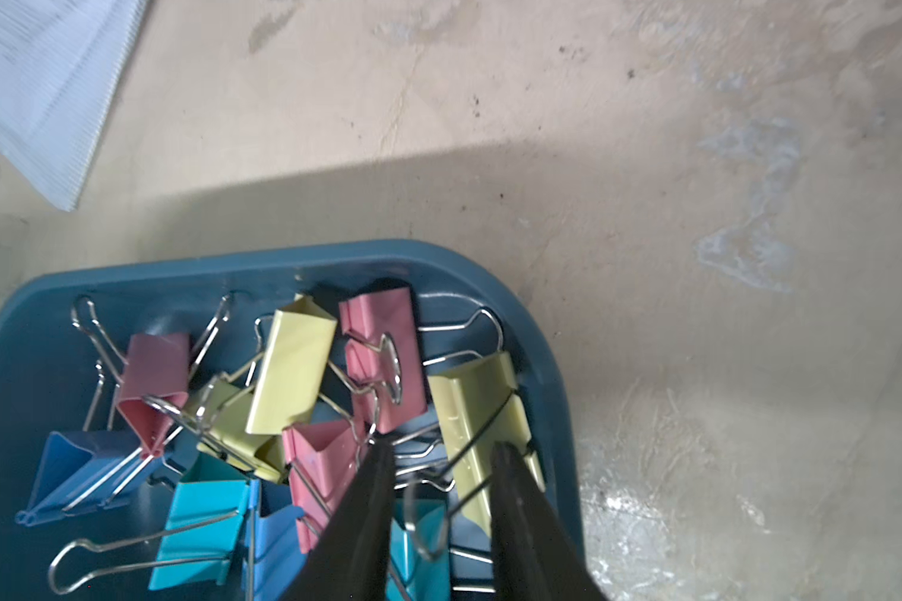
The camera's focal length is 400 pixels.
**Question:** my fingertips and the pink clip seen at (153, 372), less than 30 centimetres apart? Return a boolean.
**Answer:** True

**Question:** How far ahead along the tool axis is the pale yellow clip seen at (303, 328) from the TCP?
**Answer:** Around 2.9 inches forward.

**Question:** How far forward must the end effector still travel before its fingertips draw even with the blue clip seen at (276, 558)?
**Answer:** Roughly 1.3 inches.

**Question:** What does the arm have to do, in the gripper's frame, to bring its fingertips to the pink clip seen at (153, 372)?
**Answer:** Move the gripper 5.4 inches to the left, 1.9 inches down and 3.2 inches forward.

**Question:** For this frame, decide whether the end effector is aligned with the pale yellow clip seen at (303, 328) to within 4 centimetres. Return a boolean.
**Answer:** False

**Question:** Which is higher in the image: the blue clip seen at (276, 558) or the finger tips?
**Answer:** The finger tips are higher in the image.

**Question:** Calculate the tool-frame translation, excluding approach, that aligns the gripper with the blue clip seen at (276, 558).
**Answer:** In the gripper frame, pointing the fingers straight at the blue clip seen at (276, 558) calls for a shift of 2.8 inches to the left and 4.0 inches down.

